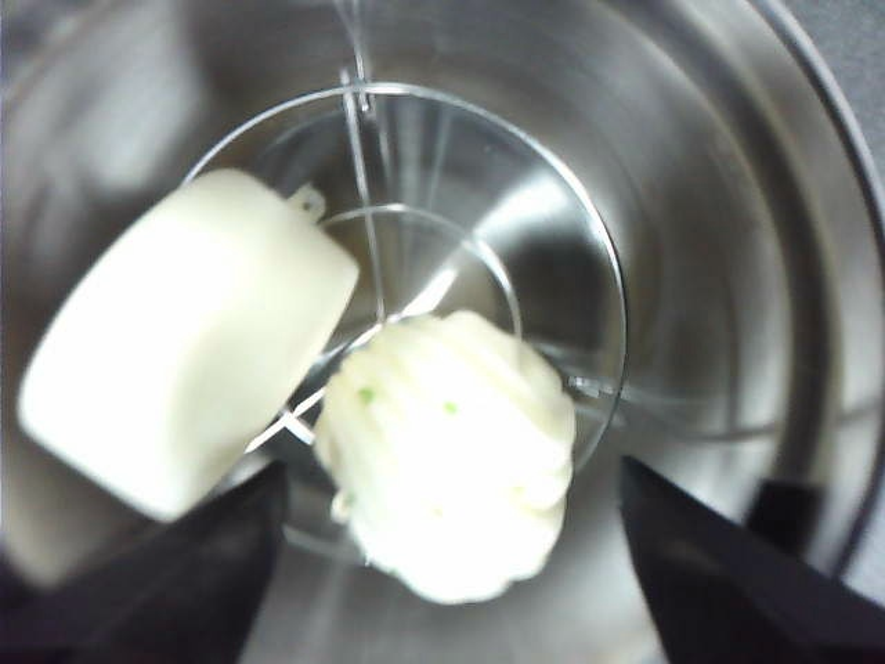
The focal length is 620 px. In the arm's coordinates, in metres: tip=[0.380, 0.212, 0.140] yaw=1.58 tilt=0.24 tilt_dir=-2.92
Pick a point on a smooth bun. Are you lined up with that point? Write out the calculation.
Smooth bun: at (179, 347)
Where the gripper would land: (458, 479)
Offset right in the image: about -0.045 m
Offset up in the image: about 0.028 m
Image right, in the arm's axes = (cos(yaw), sin(yaw)) = (cos(1.58), sin(1.58)) = (-0.009, 1.000)
Image up, in the arm's axes = (-sin(yaw), cos(yaw)) = (-1.000, -0.009)
Move = offset right * image right + offset up * image up = -0.045 * (-0.009, 1.000) + 0.028 * (-1.000, -0.009) = (-0.028, -0.045) m
New position = tip + move = (0.380, 0.212) + (-0.028, -0.045) = (0.352, 0.167) m
Length of the move = sqrt((-0.028)^2 + (-0.045)^2) = 0.053 m
Lined up (within 0.02 m)? 0.053 >= 0.02, so no
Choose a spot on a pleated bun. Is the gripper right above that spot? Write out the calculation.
Pleated bun: at (451, 450)
Where the gripper would land: (458, 479)
Offset right in the image: about -0.001 m
Offset up in the image: about 0.009 m
Image right, in the arm's axes = (cos(yaw), sin(yaw)) = (cos(1.58), sin(1.58)) = (-0.009, 1.000)
Image up, in the arm's axes = (-sin(yaw), cos(yaw)) = (-1.000, -0.009)
Move = offset right * image right + offset up * image up = -0.001 * (-0.009, 1.000) + 0.009 * (-1.000, -0.009) = (-0.009, -0.001) m
New position = tip + move = (0.380, 0.212) + (-0.009, -0.001) = (0.371, 0.211) m
Length of the move = sqrt((-0.009)^2 + (-0.001)^2) = 0.009 m
Lined up (within 0.02 m)? 0.009 < 0.02, so yes
